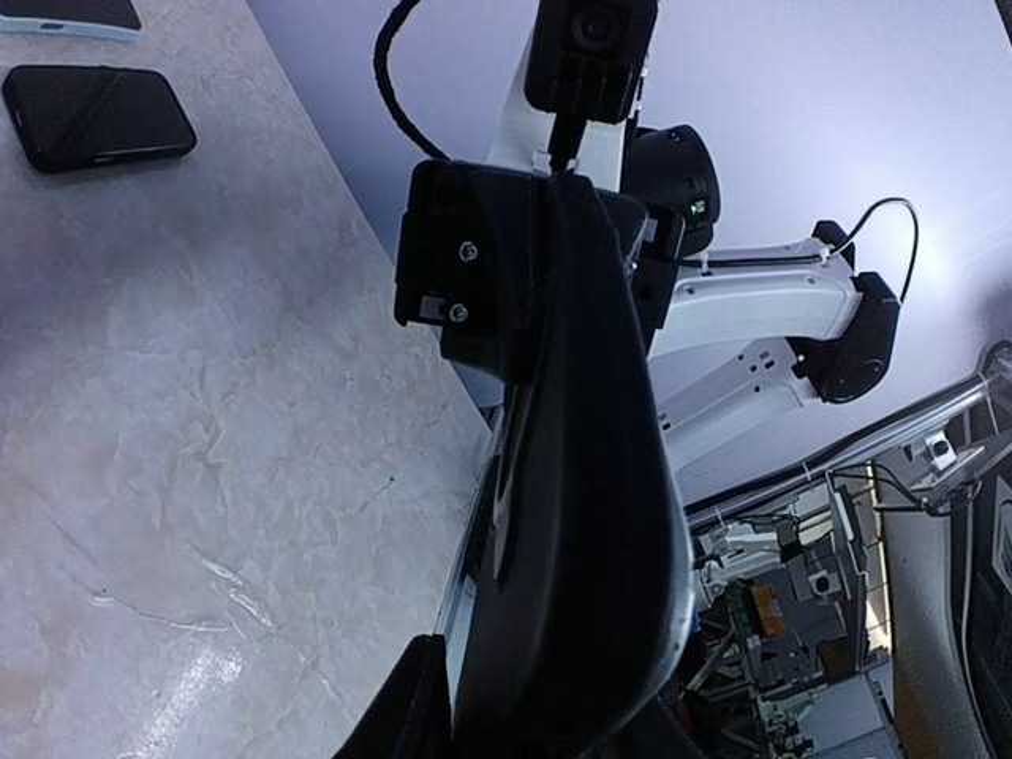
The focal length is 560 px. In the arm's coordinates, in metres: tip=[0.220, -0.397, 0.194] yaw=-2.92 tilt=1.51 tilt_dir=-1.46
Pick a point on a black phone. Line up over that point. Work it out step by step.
Black phone: at (83, 117)
Going straight down, the gripper lands at: (91, 718)
Offset right in the picture: about -0.207 m
Offset up in the picture: about 0.233 m
Picture right, in the arm's axes = (cos(yaw), sin(yaw)) = (cos(-2.92), sin(-2.92)) = (-0.976, -0.220)
Picture up, in the arm's axes = (-sin(yaw), cos(yaw)) = (0.220, -0.976)
Move = offset right * picture right + offset up * picture up = -0.207 * (-0.976, -0.220) + 0.233 * (0.220, -0.976) = (0.253, -0.182) m
Goal = tip + move = (0.220, -0.397) + (0.253, -0.182) = (0.473, -0.579) m
Length of the move = sqrt(0.253^2 + (-0.182)^2) = 0.312 m
Already lined up (within 0.02 m)? 0.312 >= 0.02, so no
